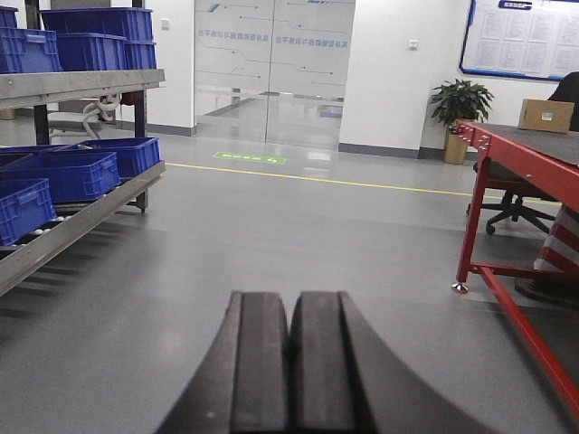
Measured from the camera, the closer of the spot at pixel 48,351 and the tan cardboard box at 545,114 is the spot at pixel 48,351.
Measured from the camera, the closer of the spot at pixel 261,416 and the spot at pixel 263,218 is the spot at pixel 261,416.
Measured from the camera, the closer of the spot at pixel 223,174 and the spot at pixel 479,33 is the spot at pixel 223,174.
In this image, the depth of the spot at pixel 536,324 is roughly 1.95 meters.
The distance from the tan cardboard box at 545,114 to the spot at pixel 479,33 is 3.29 meters.
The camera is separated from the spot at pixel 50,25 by 2.20 meters.
